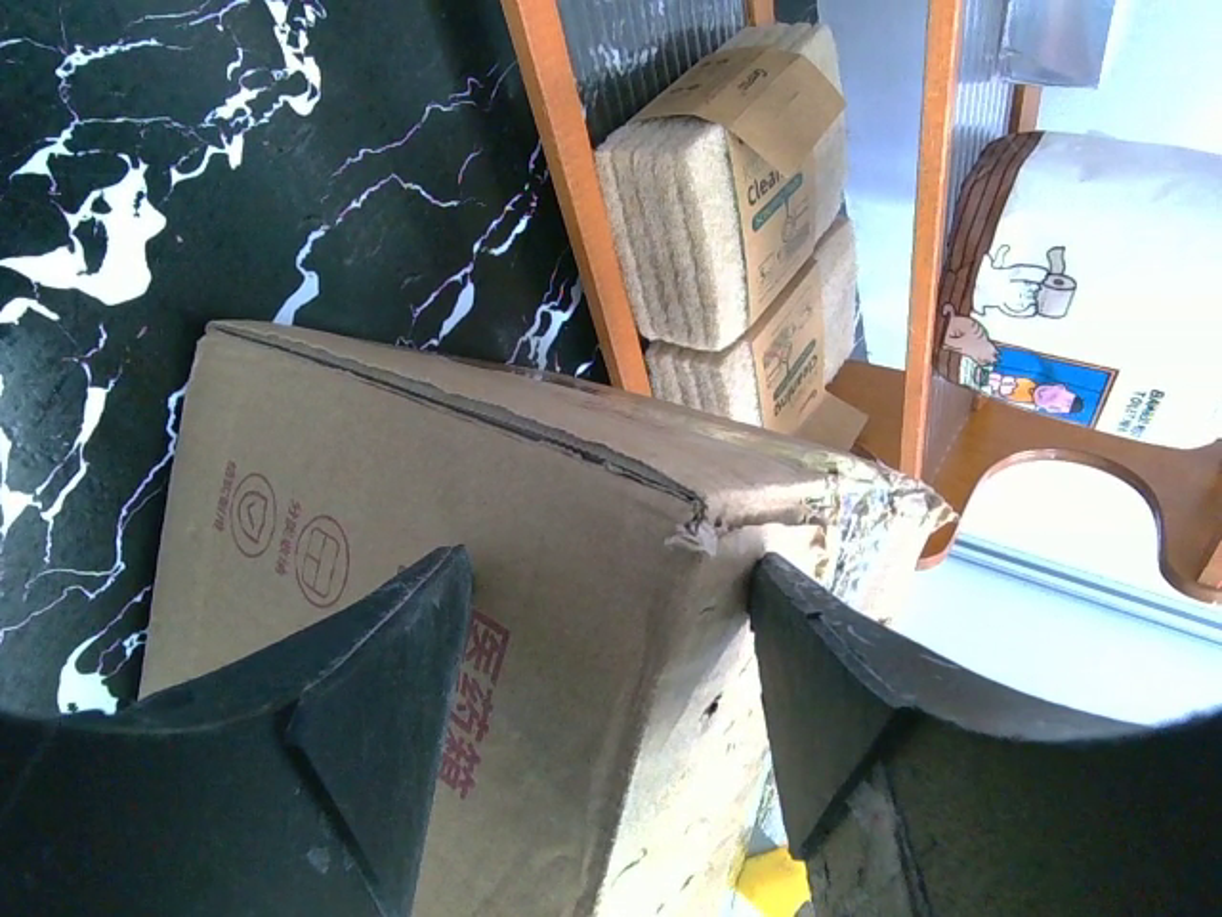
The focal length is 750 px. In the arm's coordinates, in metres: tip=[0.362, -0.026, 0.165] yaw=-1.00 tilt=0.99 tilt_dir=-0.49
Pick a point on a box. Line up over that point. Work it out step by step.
Box: at (613, 514)
Where the gripper would land: (604, 562)
Error right in the picture ≈ -0.007 m
Error up in the picture ≈ 0.017 m
Picture right, in the arm's axes = (cos(yaw), sin(yaw)) = (cos(-1.00), sin(-1.00)) = (0.540, -0.841)
Picture up, in the arm's axes = (-sin(yaw), cos(yaw)) = (0.841, 0.540)
Move = error right × picture right + error up × picture up = -0.007 × (0.540, -0.841) + 0.017 × (0.841, 0.540) = (0.011, 0.015) m
New position = tip + move = (0.362, -0.026) + (0.011, 0.015) = (0.373, -0.011) m
Length of the move = √(0.011² + 0.015²) = 0.019 m
Lined up before the move (within 0.02 m)? 0.019 < 0.02, so yes
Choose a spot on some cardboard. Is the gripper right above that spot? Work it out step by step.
Cardboard: at (770, 96)
Where the gripper would land: (604, 562)
Error right in the picture ≈ 0.223 m
Error up in the picture ≈ 0.088 m
Picture right, in the arm's axes = (cos(yaw), sin(yaw)) = (cos(-1.00), sin(-1.00)) = (0.540, -0.841)
Picture up, in the arm's axes = (-sin(yaw), cos(yaw)) = (0.841, 0.540)
Move = error right × picture right + error up × picture up = 0.223 × (0.540, -0.841) + 0.088 × (0.841, 0.540) = (0.194, -0.140) m
New position = tip + move = (0.362, -0.026) + (0.194, -0.140) = (0.556, -0.166) m
Length of the move = √(0.194² + (-0.140)²) = 0.239 m
Lined up (within 0.02 m)? 0.239 ≥ 0.02, so no
